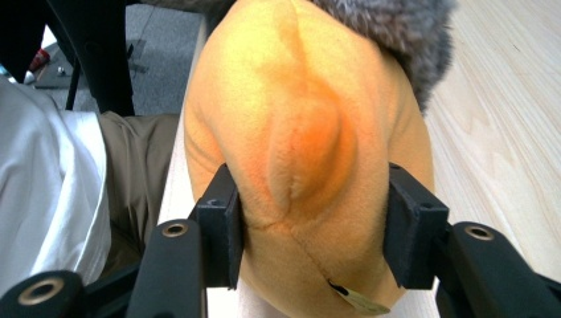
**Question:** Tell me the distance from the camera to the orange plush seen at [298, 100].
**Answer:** 3.0 inches

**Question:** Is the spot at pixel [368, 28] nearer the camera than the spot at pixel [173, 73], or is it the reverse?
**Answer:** The spot at pixel [368, 28]

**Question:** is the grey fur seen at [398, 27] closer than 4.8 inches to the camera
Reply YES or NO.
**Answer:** YES

